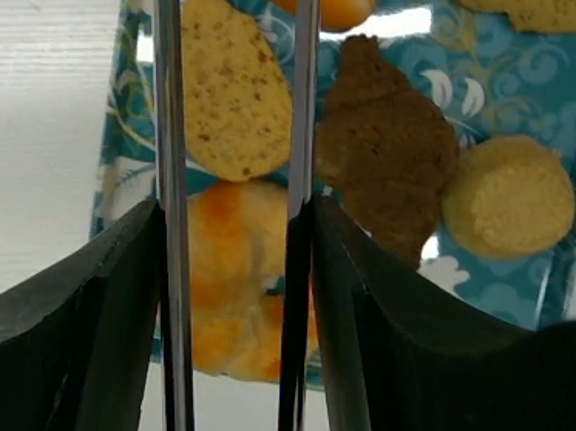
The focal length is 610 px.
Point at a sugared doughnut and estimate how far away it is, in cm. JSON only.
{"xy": [235, 218], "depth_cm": 30.2}
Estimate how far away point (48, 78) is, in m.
0.338
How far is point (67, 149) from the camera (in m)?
0.342
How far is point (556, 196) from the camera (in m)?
0.300
